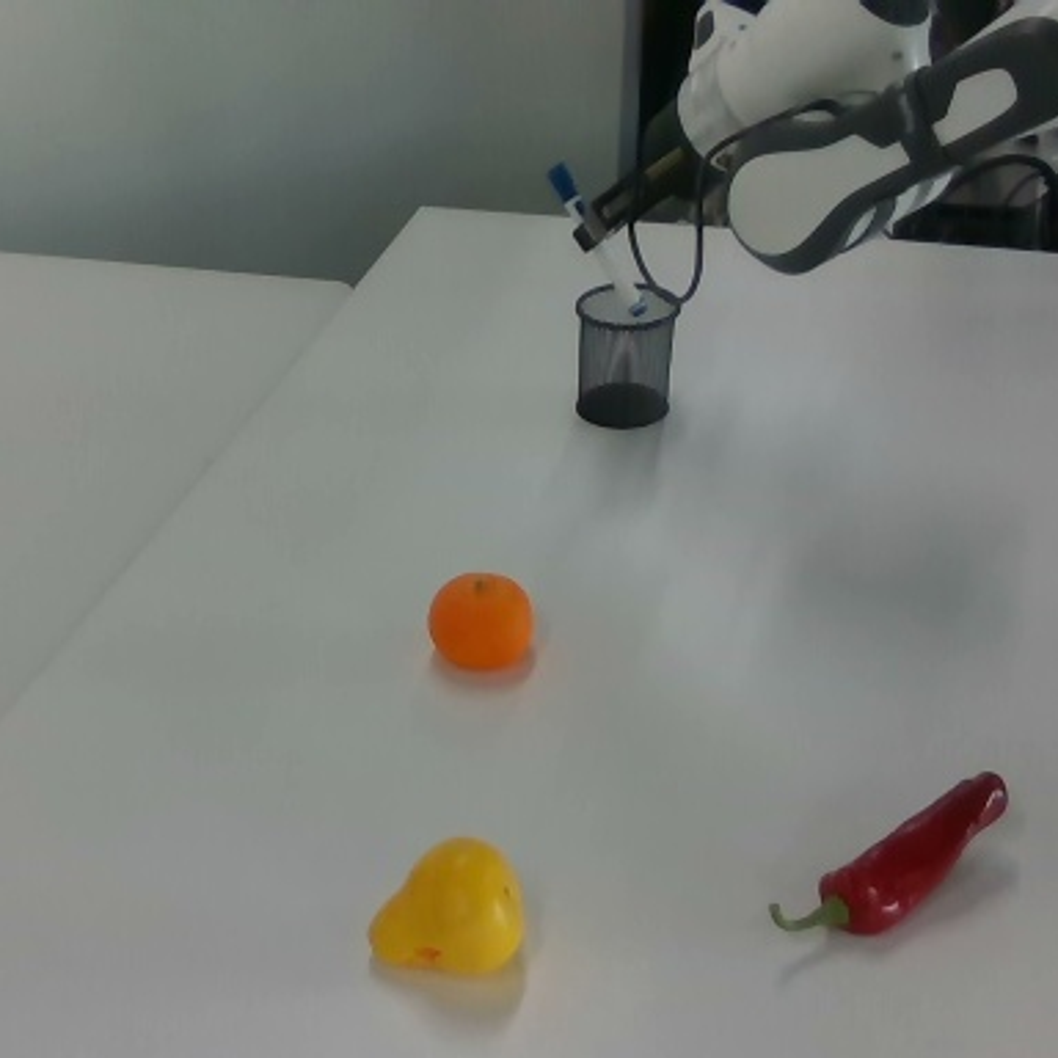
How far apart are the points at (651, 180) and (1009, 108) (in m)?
0.347
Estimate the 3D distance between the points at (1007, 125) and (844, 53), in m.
0.164
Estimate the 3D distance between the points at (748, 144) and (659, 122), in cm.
17.1
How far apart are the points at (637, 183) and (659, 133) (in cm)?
4.6
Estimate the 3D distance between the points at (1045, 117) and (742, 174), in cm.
19.8
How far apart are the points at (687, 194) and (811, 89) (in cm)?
15.4
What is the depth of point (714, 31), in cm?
124.5
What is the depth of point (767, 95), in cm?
118.4
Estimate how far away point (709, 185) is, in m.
1.290
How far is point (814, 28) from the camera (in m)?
1.128
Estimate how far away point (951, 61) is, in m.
1.010
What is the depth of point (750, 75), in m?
1.186
